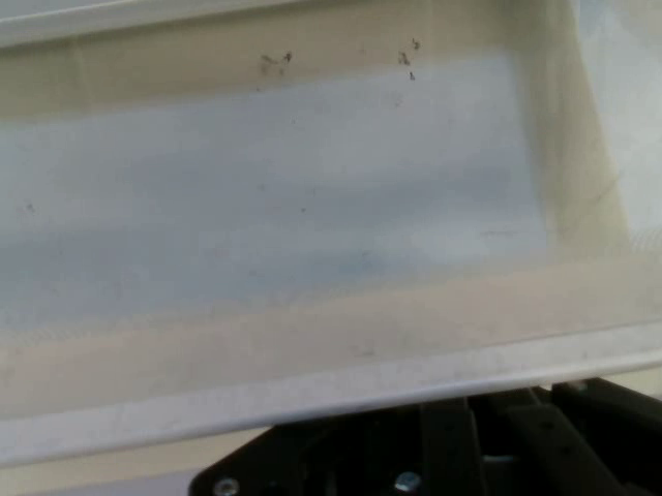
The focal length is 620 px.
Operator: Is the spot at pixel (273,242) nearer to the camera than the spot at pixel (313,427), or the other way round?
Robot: spot at pixel (313,427)
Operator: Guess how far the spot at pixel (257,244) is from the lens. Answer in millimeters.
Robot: 223
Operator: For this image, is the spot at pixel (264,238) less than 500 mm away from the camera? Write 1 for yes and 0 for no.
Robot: 1
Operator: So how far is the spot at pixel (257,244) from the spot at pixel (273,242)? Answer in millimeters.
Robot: 6
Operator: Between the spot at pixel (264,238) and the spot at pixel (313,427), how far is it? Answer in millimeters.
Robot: 114
